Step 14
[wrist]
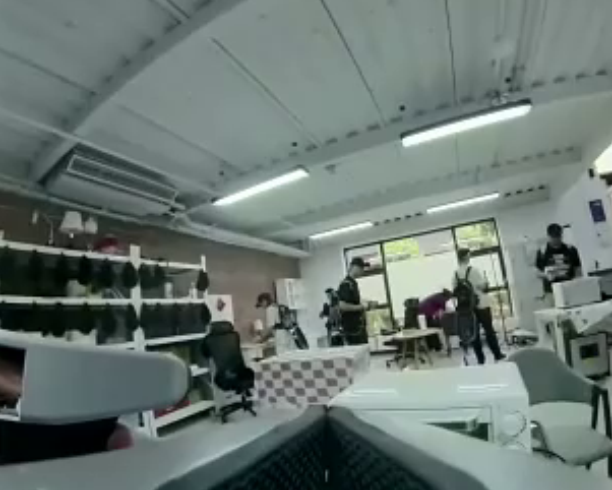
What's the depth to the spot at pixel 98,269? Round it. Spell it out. two hundred sixty-six centimetres
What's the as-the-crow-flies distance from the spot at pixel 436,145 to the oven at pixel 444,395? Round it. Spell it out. three hundred sixty-two centimetres
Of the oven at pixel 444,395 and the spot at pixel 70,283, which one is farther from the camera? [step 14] the spot at pixel 70,283
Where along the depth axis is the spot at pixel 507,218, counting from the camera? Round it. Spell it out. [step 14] four hundred fifty-seven centimetres
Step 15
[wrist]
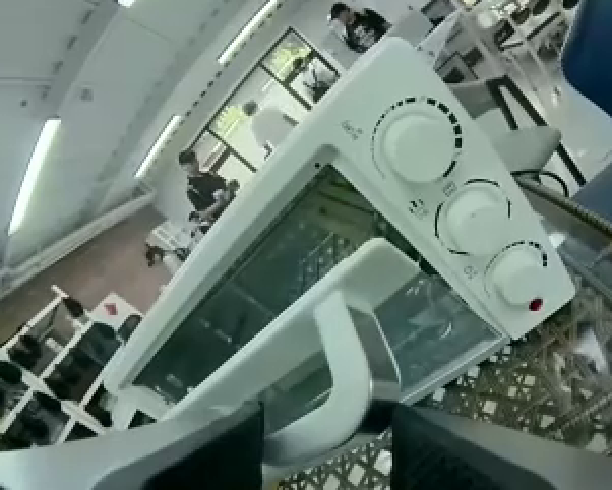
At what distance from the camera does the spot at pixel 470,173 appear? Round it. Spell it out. seventeen centimetres
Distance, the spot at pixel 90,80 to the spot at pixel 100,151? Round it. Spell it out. one hundred thirty-nine centimetres
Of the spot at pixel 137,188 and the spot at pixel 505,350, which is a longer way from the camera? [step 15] the spot at pixel 137,188
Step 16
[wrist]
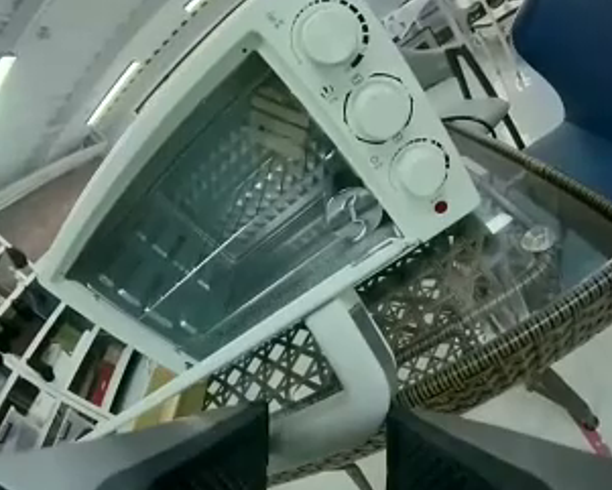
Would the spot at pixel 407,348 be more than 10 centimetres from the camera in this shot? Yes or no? yes
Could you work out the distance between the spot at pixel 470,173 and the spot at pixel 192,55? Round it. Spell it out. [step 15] four hundred sixty centimetres
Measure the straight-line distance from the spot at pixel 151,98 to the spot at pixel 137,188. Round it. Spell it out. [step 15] one hundred sixty-three centimetres
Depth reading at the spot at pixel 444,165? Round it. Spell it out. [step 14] four hundred eleven centimetres
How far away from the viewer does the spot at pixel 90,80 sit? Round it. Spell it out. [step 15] two hundred fifty-seven centimetres
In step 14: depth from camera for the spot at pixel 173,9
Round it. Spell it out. one hundred fifty-four centimetres
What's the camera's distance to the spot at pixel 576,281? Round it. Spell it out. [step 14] two hundred forty-one centimetres
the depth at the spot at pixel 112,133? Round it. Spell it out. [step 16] four hundred ninety-three centimetres
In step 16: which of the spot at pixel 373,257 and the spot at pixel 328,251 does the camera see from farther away the spot at pixel 328,251
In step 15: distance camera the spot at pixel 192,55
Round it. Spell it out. three hundred sixty-seven centimetres
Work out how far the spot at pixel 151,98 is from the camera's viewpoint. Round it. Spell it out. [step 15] three hundred eighty-seven centimetres
